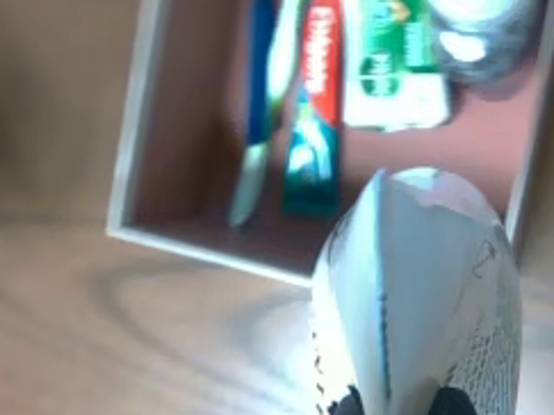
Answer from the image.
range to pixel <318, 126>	420 millimeters.
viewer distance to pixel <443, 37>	286 millimeters.
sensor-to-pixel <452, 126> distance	401 millimeters.
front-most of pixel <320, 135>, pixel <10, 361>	Pixel <320, 135>.
